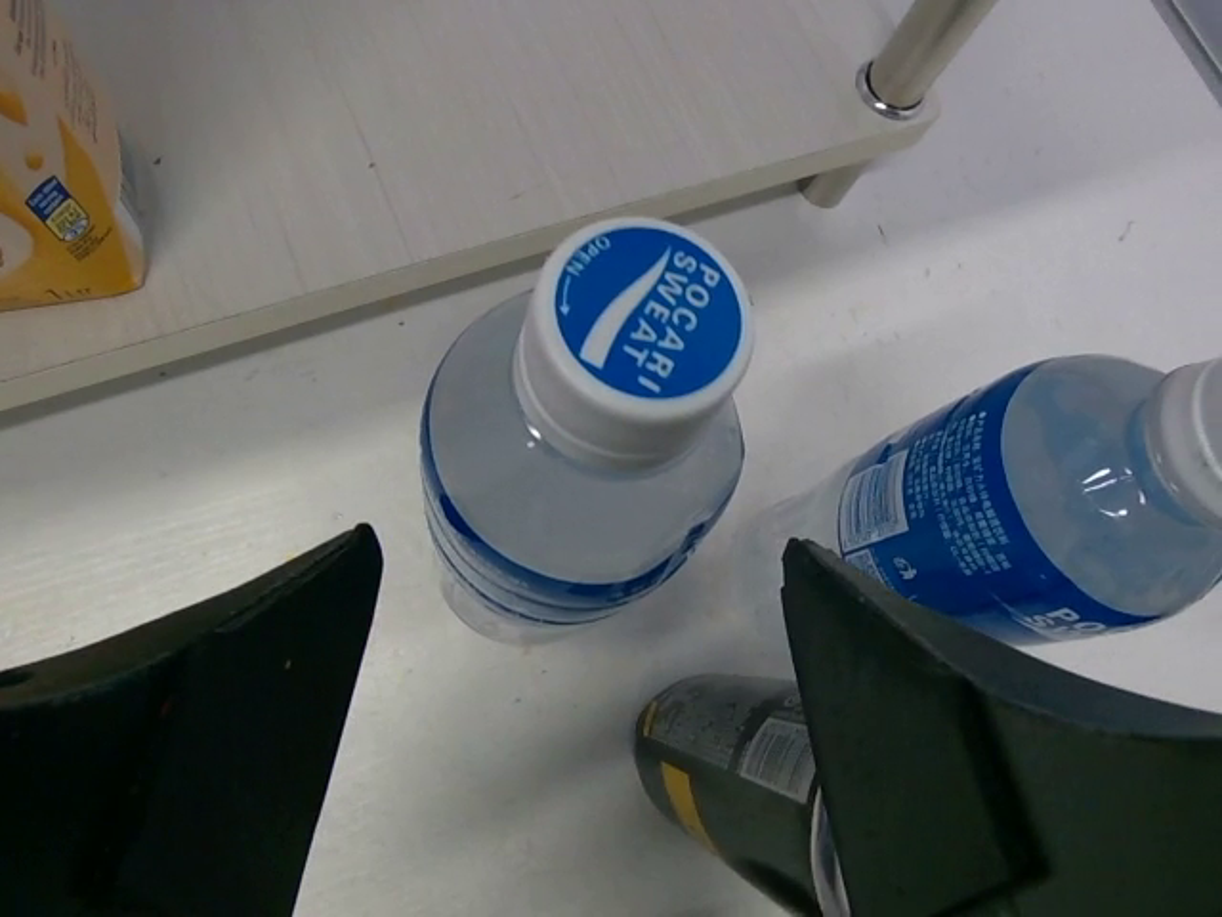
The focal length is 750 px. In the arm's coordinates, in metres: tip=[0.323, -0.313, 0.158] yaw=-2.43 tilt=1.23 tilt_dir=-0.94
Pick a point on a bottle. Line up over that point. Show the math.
Bottle: at (642, 362)
Going straight down, the gripper lands at: (578, 552)
Error right in the image ~ -0.002 m
Error up in the image ~ 0.011 m
Image right, in the arm's axes = (cos(yaw), sin(yaw)) = (cos(-2.43), sin(-2.43)) = (-0.757, -0.653)
Image up, in the arm's axes = (-sin(yaw), cos(yaw)) = (0.653, -0.757)
Move = error right * image right + error up * image up = -0.002 * (-0.757, -0.653) + 0.011 * (0.653, -0.757) = (0.009, -0.007) m
Target = tip + move = (0.323, -0.313) + (0.009, -0.007) = (0.332, -0.320) m
Length of the move = sqrt(0.009**2 + (-0.007)**2) = 0.011 m
Lined up already (within 0.02 m)? 0.011 < 0.02, so yes
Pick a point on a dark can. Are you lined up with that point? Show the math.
Dark can: at (722, 753)
Going straight down, the gripper lands at: (578, 552)
Error right in the image ~ 0.049 m
Error up in the image ~ -0.040 m
Image right, in the arm's axes = (cos(yaw), sin(yaw)) = (cos(-2.43), sin(-2.43)) = (-0.757, -0.653)
Image up, in the arm's axes = (-sin(yaw), cos(yaw)) = (0.653, -0.757)
Move = error right * image right + error up * image up = 0.049 * (-0.757, -0.653) + (-0.040) * (0.653, -0.757) = (-0.063, -0.002) m
Target = tip + move = (0.323, -0.313) + (-0.063, -0.002) = (0.260, -0.315) m
Length of the move = sqrt((-0.063)**2 + (-0.002)**2) = 0.063 m
Lined up (within 0.02 m)? 0.063 >= 0.02, so no
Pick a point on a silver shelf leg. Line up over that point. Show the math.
Silver shelf leg: at (892, 85)
Going straight down, the gripper lands at: (578, 552)
Error right in the image ~ 0.133 m
Error up in the image ~ 0.208 m
Image right, in the arm's axes = (cos(yaw), sin(yaw)) = (cos(-2.43), sin(-2.43)) = (-0.757, -0.653)
Image up, in the arm's axes = (-sin(yaw), cos(yaw)) = (0.653, -0.757)
Move = error right * image right + error up * image up = 0.133 * (-0.757, -0.653) + 0.208 * (0.653, -0.757) = (0.035, -0.244) m
Target = tip + move = (0.323, -0.313) + (0.035, -0.244) = (0.358, -0.557) m
Length of the move = sqrt(0.035**2 + (-0.244)**2) = 0.246 m
Lined up already (within 0.02 m)? 0.246 >= 0.02, so no
